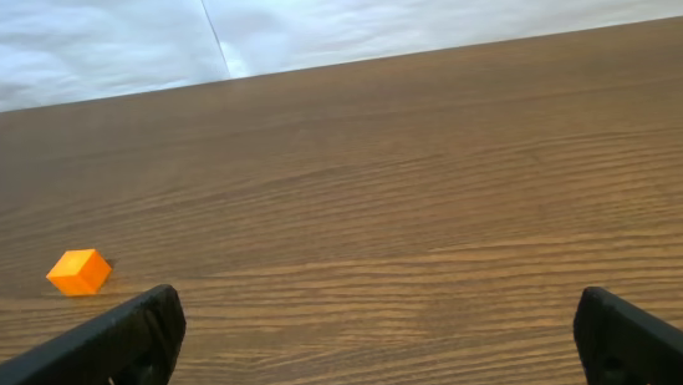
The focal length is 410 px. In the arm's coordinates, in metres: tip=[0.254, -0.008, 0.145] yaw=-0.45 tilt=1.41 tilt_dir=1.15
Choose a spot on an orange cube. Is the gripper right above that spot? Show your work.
Orange cube: pixel (80, 269)
Going straight down, the gripper lands: below the image
Error right in the image ≈ -0.257 m
Error up in the image ≈ 0.143 m
Image right, in the arm's axes = (cos(yaw), sin(yaw)) = (cos(-0.45), sin(-0.45)) = (0.900, -0.435)
Image up, in the arm's axes = (-sin(yaw), cos(yaw)) = (0.435, 0.900)
Move = error right × image right + error up × image up = -0.257 × (0.900, -0.435) + 0.143 × (0.435, 0.900) = (-0.169, 0.240) m
Target = tip + move = (0.254, -0.008) + (-0.169, 0.240) = (0.085, 0.232) m
Distance to move = √((-0.169)² + 0.240²) = 0.294 m
Lined up (within 0.02 m)? 0.294 ≥ 0.02, so no
